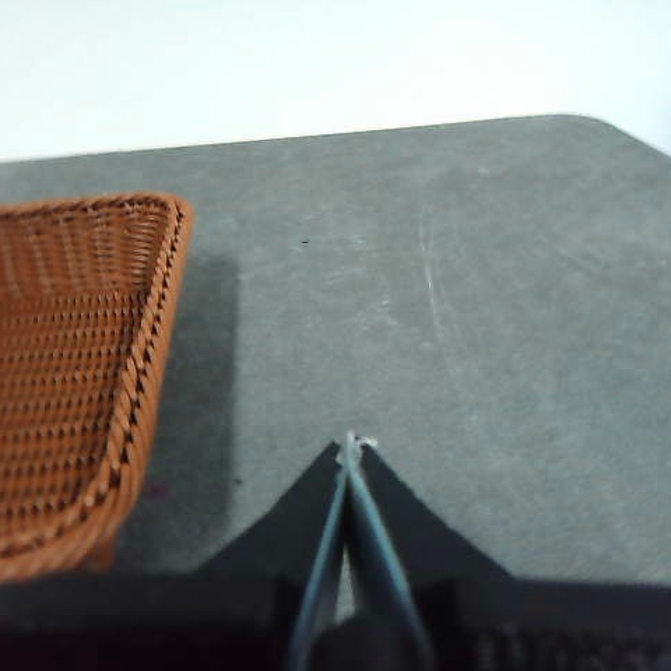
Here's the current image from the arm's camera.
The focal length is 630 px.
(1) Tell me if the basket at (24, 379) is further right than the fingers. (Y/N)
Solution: N
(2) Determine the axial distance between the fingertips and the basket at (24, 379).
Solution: 19.4 centimeters
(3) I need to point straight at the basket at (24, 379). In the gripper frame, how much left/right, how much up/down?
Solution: left by 17.7 centimeters, then down by 7.4 centimeters
